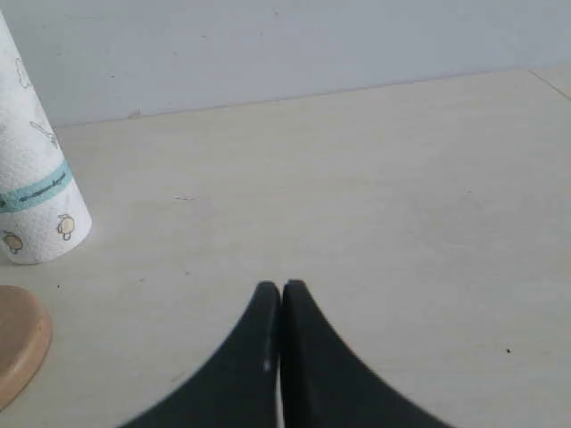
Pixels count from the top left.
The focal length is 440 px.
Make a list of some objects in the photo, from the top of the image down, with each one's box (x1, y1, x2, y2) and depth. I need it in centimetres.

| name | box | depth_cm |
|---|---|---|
| paper towel roll | [0, 12, 91, 264] | 39.9 |
| round brown wooden board | [0, 286, 52, 411] | 32.6 |

